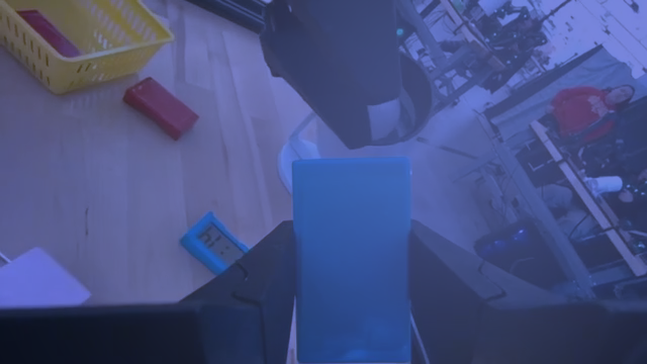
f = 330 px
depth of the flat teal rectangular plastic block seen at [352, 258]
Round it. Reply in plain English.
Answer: The flat teal rectangular plastic block seen at [352, 258] sits about 4 inches away.
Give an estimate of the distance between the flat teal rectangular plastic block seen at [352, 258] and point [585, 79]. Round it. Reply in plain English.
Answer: Estimated: 175 inches.
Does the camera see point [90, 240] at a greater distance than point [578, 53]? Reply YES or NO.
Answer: NO
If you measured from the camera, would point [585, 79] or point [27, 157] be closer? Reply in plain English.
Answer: The closer one is point [27, 157].
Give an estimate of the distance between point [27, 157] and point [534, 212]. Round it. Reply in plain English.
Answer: Around 118 inches, point to point.
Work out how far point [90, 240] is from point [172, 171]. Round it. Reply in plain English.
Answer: That's roughly 4 inches.
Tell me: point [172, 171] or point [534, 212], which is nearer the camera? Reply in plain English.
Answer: Going with point [172, 171].
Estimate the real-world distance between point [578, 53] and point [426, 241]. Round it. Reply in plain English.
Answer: My estimate is 177 inches.
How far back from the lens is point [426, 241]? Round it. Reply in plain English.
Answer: I'd estimate 3 inches.
